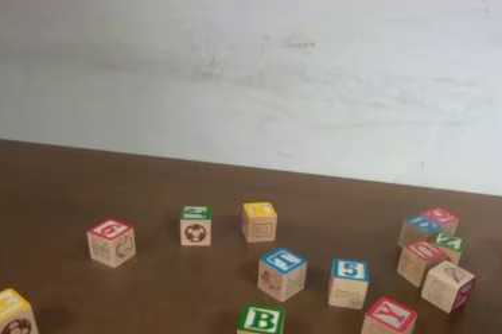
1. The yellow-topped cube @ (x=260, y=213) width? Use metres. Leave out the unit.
0.035
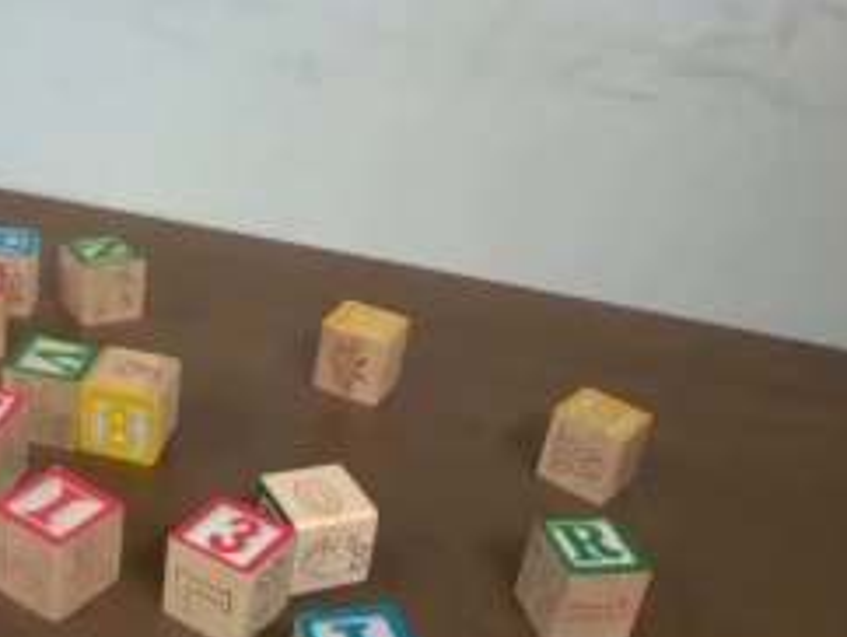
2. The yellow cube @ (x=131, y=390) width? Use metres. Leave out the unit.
0.035
